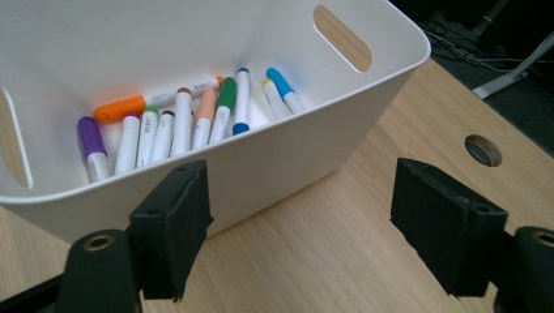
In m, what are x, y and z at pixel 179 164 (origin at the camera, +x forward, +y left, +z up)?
(0.097, 0.033, -0.003)

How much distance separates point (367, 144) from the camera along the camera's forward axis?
329 mm

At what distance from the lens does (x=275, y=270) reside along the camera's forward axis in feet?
0.78

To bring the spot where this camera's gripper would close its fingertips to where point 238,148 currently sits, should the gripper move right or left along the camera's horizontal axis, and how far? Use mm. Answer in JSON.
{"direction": "left", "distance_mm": 26}

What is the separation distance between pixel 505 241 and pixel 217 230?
0.20 m

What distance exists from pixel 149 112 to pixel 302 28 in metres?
0.17

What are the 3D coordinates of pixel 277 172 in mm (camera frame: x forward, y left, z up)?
(193, -1, -11)

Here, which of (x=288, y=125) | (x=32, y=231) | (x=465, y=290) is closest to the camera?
(x=465, y=290)

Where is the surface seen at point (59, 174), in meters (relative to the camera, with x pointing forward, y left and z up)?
(0.199, 0.153, -0.012)

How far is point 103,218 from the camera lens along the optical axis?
0.10m

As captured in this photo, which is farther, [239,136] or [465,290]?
[239,136]

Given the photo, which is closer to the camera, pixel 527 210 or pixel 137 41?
pixel 137 41

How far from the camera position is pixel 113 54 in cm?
23.0

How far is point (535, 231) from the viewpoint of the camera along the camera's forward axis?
0.205ft

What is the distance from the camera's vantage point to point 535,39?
1631 mm

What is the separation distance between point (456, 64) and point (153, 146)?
6.209 feet

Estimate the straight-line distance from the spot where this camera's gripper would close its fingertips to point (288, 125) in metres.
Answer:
0.04

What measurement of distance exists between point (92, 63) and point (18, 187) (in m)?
0.13

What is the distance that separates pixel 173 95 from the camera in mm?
290

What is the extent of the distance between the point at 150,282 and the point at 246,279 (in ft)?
0.58

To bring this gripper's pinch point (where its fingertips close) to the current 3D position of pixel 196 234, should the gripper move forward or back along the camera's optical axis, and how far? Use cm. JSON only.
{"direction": "back", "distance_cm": 2.9}

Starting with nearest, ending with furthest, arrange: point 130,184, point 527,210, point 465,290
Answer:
point 465,290 → point 130,184 → point 527,210

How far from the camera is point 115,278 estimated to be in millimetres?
52

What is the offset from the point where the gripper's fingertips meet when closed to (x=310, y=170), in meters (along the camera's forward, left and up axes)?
(0.116, -0.018, -0.004)

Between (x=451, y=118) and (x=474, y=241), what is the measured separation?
37.5cm

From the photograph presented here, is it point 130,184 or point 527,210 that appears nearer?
point 130,184

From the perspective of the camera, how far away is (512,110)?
4.941 ft
